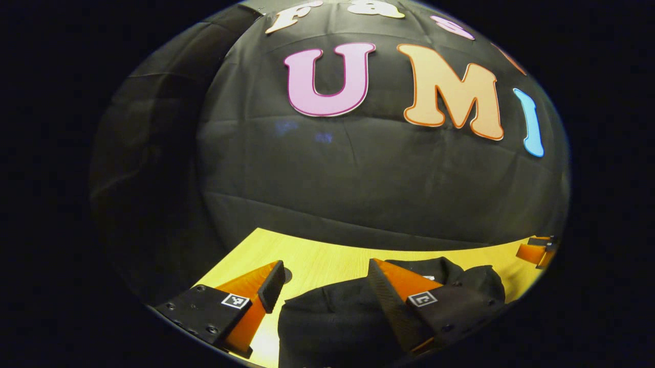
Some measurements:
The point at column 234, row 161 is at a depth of 515 millimetres.
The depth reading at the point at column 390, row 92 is 315 millimetres.
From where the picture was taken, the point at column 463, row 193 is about 347 millimetres away.
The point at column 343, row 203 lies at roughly 457 millimetres from the camera.
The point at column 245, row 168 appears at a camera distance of 513 millimetres.
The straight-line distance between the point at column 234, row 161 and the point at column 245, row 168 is 61 millimetres.
